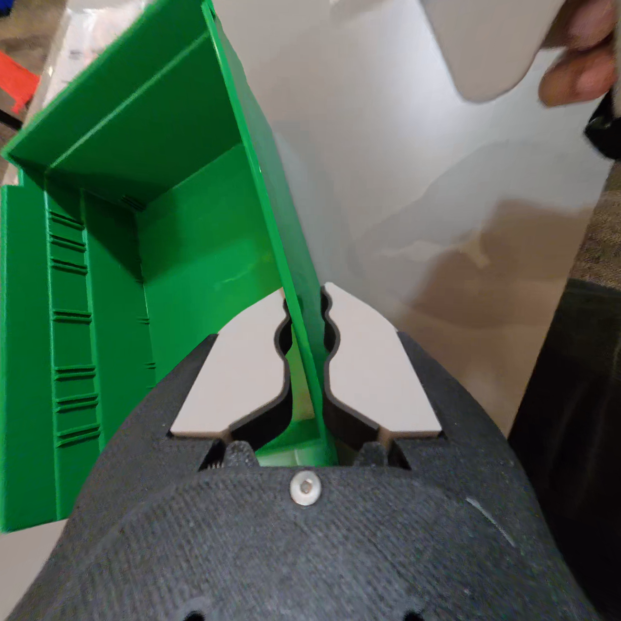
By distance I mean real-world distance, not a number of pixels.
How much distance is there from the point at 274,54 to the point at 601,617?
49.0cm

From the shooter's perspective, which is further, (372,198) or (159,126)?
(159,126)

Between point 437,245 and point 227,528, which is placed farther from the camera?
point 437,245

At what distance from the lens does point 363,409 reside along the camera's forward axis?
69 mm

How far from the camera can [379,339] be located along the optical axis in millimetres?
92

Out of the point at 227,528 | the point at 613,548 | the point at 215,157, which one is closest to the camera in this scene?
the point at 227,528

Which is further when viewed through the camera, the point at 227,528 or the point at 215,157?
the point at 215,157

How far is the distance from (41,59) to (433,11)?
11.510 ft

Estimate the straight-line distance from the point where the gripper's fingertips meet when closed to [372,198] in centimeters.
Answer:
10.8

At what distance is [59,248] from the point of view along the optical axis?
22.2 centimetres

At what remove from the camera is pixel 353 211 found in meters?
0.206

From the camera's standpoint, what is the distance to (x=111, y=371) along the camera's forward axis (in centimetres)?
22.1

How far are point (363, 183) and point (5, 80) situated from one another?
122.15 inches

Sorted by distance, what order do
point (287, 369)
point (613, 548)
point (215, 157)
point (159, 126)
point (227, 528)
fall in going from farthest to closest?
point (215, 157)
point (159, 126)
point (613, 548)
point (287, 369)
point (227, 528)

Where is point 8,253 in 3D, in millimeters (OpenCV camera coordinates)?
(-223, -42, 192)

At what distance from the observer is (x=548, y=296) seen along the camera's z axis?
0.154 m

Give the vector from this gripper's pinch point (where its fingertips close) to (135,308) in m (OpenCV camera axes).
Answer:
(-0.174, 0.008, 0.116)

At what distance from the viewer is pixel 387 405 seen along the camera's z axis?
0.229 feet

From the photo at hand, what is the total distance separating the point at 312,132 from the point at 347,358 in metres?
0.224

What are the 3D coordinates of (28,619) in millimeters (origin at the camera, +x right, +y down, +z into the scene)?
(-42, 46, 39)

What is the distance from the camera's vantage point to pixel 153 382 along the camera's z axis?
0.251 meters

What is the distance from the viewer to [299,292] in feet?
0.377

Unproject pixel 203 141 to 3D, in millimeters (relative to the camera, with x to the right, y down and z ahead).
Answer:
(-100, -158, 243)

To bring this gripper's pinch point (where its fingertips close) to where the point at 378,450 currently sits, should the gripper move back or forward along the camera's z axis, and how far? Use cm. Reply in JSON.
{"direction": "back", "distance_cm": 8.5}

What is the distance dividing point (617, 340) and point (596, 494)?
0.111m

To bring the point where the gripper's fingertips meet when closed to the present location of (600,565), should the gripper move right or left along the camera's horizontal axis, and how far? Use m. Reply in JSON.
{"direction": "right", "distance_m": 0.184}

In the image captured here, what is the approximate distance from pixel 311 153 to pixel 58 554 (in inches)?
10.19
